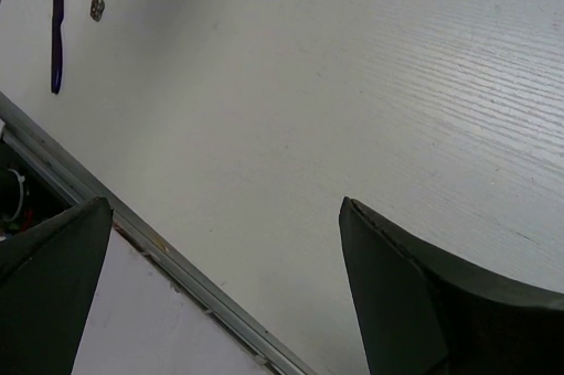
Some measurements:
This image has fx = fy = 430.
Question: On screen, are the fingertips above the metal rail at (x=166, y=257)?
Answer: Yes.

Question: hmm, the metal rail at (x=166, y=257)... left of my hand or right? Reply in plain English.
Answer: To bring the tool in line with the metal rail at (x=166, y=257), nudge it left.

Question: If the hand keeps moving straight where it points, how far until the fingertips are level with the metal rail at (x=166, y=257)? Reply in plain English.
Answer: Looking down the gripper's axis, the fingertips are behind the metal rail at (x=166, y=257) by 0.104 metres.

